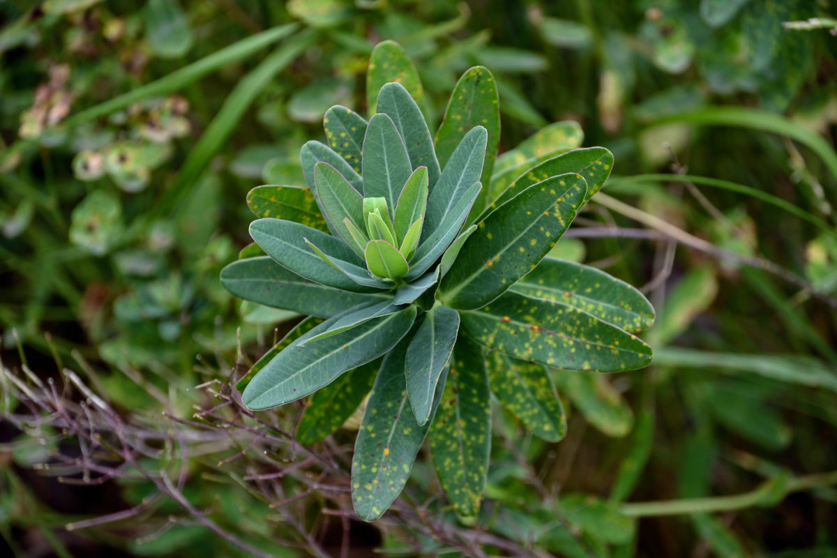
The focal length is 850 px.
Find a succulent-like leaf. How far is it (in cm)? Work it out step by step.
Location: (553, 335)
Edge pixels: (460, 314), (650, 357)
Size in pixels = sqrt((650 - 460)^2 + (357 - 314)^2) = 195 px
Real size: about 5.2 cm
Depth = focal length * real size / size in pixels = 850 * 5.2 / 195 = 22.7 cm
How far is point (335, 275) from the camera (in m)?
0.225
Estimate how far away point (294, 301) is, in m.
0.239
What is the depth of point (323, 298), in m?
0.240
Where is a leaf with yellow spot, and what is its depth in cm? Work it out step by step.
Location: (386, 437)
Edge pixels: (368, 519), (409, 335)
Size in pixels = sqrt((409 - 368)^2 + (519 - 335)^2) = 189 px
Real size: about 5.0 cm
Depth = focal length * real size / size in pixels = 850 * 5.0 / 189 = 22.5 cm
